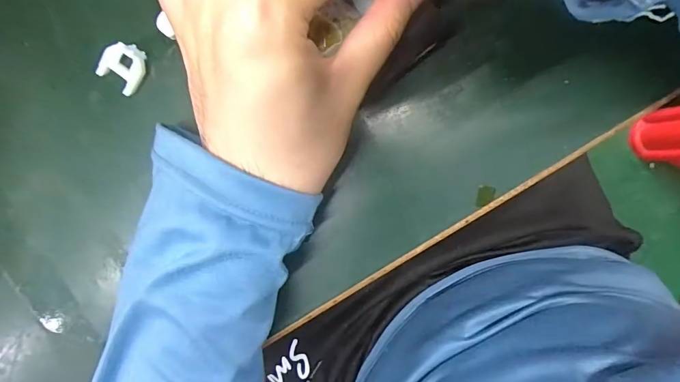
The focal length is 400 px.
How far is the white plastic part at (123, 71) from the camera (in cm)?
21.5
